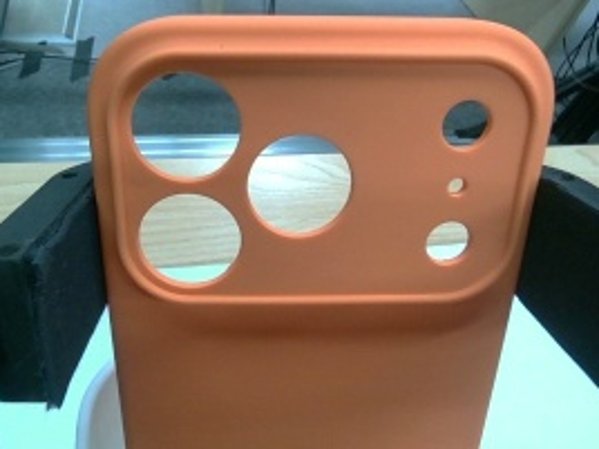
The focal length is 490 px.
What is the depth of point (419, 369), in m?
0.085
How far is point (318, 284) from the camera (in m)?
0.078
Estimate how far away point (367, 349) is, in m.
0.083
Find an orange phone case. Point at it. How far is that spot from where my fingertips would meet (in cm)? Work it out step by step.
Where the fingertips would meet: at (299, 189), depth: about 11.2 cm
Orange phone case: at (327, 349), depth: about 8.2 cm
Forward = object depth - fingertip depth = 8.2 - 11.2 = -3.0 cm
Right of the fingertips: about 0.2 cm
Down from the fingertips: about 2.7 cm
Total distance = sqrt(forward^2 + right^2 + down^2) = sqrt((-3.0)^2 + 0.2^2 + 2.7^2) = 4.0 cm
